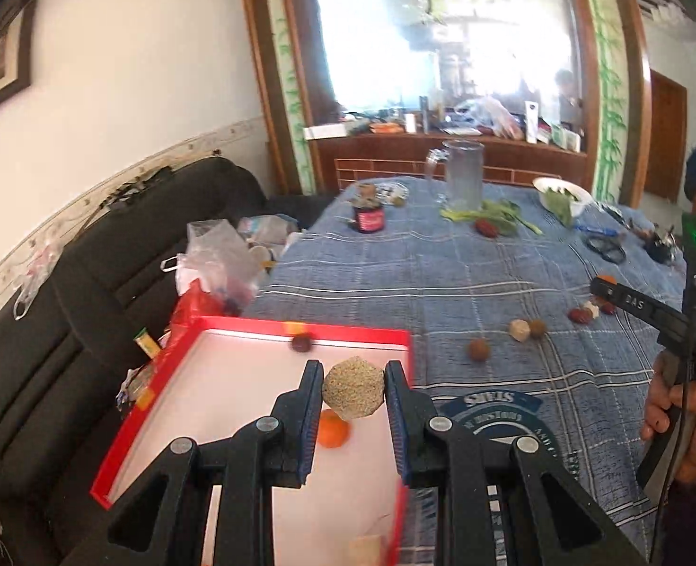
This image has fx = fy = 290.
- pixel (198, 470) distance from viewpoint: 2.4 inches
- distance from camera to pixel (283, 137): 55.6 inches
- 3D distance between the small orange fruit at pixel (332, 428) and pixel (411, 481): 6.2 inches
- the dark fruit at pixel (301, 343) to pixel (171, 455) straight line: 9.9 inches
